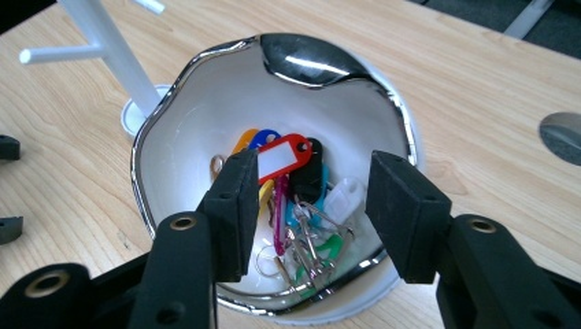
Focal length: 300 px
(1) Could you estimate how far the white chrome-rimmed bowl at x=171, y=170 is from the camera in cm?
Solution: 16.3
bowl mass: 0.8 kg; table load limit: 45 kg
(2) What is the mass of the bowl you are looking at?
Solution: The bowl has a mass of 0.8 kg.
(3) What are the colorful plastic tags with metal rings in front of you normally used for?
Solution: Labeling keys
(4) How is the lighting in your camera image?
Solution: Bright enough to see clearly, with shiny reflections
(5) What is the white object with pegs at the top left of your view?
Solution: It is a white stand with pegs sticking out from its post.
